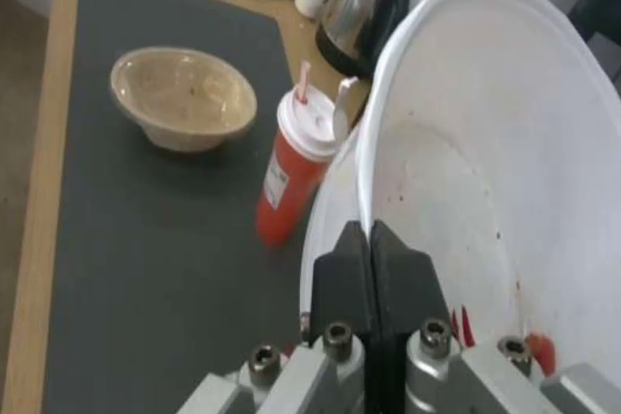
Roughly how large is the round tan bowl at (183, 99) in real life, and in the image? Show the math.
Actual span ≈ 20.8 cm
Endpoints: (112, 93), (256, 107)
Span in pixels = sqrt((256 - 112)^2 + (107 - 93)^2) = 145 px
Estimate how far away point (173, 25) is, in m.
0.739
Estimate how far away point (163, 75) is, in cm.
61.7
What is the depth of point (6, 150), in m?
1.274
